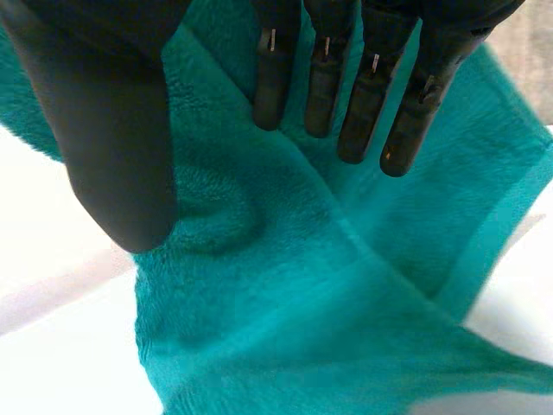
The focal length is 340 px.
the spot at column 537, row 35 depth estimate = 43.9 cm.
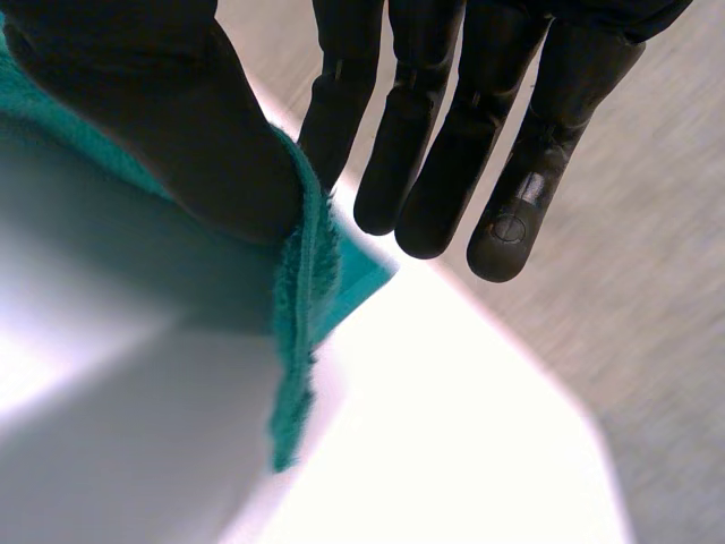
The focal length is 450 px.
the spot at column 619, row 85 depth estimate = 52.9 cm.
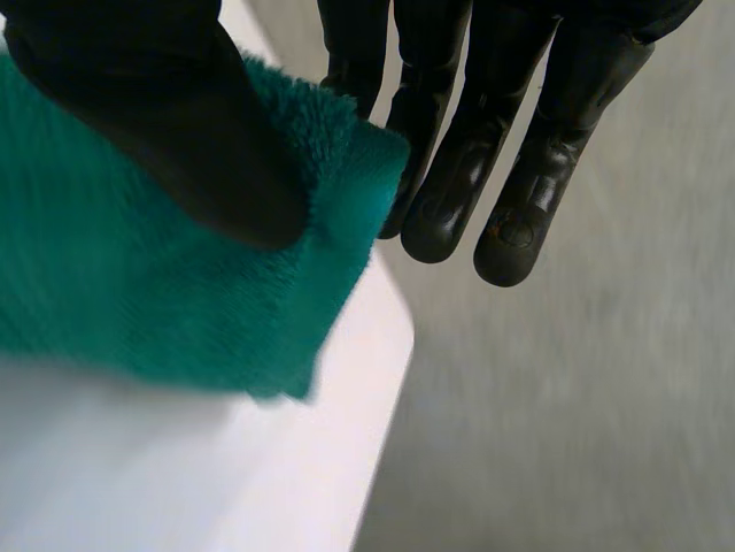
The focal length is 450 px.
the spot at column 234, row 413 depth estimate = 31.6 cm.
